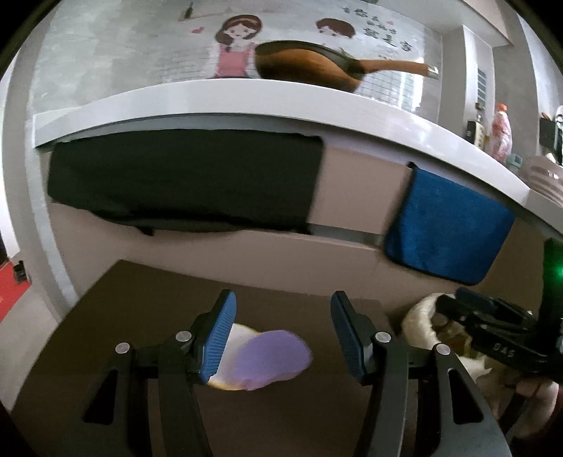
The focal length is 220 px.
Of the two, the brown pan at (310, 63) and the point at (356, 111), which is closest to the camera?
It's the point at (356, 111).
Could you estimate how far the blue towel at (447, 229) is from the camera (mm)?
Approximately 325 mm.
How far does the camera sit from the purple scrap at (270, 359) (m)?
I'd say 0.23 m.
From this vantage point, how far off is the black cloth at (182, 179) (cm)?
Maybe 30 cm.
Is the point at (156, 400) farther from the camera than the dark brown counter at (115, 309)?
No
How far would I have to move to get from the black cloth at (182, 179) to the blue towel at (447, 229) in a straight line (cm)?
It's about 48 cm.
